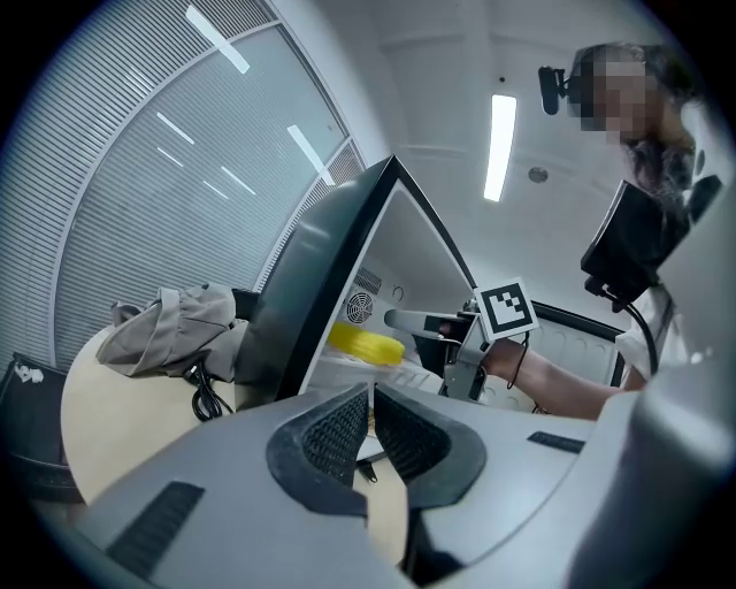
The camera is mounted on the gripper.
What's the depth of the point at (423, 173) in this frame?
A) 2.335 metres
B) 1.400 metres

A

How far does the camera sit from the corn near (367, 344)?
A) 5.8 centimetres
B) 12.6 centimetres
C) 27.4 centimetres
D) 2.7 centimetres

C

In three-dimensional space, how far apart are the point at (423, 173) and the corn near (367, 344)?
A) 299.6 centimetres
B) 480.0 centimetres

A

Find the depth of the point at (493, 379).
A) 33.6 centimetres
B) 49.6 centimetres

A

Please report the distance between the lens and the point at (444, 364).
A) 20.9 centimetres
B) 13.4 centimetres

A

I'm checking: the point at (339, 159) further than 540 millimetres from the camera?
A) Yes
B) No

A

